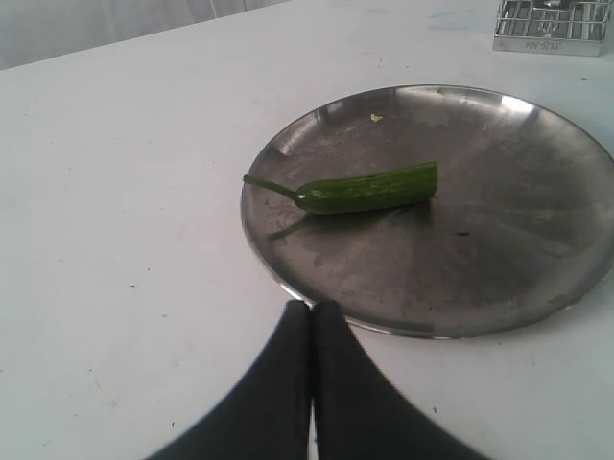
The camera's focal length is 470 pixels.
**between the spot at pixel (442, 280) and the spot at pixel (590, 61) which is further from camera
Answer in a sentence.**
That's the spot at pixel (590, 61).

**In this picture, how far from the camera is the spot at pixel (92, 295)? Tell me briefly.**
About 31.6 centimeters.

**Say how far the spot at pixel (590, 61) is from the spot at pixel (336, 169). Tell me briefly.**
Straight line: 28.5 centimeters.

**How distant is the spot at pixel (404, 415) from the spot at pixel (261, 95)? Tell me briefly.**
Best guess: 46.0 centimeters.

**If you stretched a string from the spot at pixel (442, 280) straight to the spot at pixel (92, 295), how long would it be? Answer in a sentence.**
The distance is about 22.6 centimeters.

